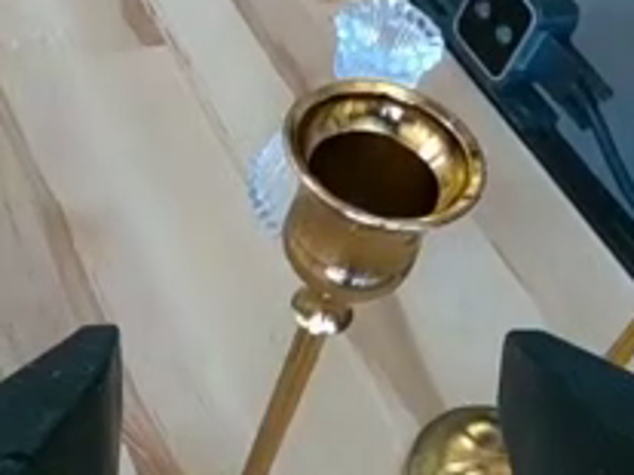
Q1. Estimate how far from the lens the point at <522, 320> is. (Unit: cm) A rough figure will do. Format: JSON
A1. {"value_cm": 41}

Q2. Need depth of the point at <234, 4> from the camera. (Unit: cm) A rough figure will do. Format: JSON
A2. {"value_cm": 50}

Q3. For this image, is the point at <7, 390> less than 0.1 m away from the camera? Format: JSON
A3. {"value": true}

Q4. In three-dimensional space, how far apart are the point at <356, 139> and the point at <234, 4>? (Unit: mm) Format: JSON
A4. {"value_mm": 350}

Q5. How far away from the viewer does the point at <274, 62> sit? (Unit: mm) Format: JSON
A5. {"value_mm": 479}

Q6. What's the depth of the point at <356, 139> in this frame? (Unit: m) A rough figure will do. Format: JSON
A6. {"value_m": 0.17}

